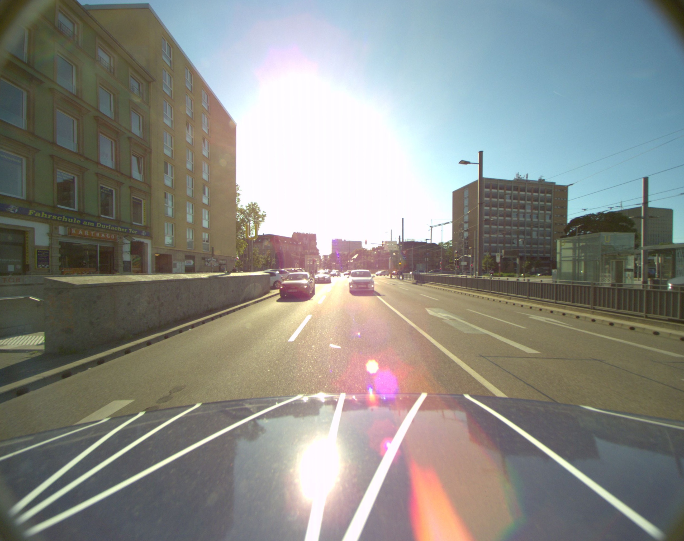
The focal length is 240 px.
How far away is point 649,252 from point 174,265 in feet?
113

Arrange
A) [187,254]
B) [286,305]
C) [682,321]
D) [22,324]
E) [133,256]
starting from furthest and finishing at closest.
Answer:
[187,254] → [133,256] → [286,305] → [682,321] → [22,324]

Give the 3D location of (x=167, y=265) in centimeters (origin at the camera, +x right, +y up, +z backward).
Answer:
(-1642, 68, -2242)

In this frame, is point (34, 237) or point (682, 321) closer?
point (682, 321)

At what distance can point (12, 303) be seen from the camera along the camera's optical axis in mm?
5382

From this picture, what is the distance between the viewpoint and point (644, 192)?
15.2 meters

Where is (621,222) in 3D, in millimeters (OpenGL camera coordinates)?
(83961, 15293, -72413)

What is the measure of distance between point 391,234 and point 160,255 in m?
35.1

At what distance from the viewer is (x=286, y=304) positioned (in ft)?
39.1

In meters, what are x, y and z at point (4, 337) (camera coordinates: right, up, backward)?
(-7.40, -1.41, -5.25)

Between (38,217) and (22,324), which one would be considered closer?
(22,324)

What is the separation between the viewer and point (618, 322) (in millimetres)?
7292

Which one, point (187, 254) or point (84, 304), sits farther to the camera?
point (187, 254)

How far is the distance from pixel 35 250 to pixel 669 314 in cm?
2527

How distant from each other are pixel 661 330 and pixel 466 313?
480cm

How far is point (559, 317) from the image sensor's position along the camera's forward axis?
8723mm

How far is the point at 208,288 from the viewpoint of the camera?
28.0 feet

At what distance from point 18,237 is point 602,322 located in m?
25.2

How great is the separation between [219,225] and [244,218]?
22.0m

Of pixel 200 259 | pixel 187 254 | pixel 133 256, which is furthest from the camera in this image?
pixel 200 259

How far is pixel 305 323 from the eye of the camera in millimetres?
7646

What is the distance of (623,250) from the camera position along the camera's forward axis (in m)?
18.4

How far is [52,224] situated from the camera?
13.0 meters
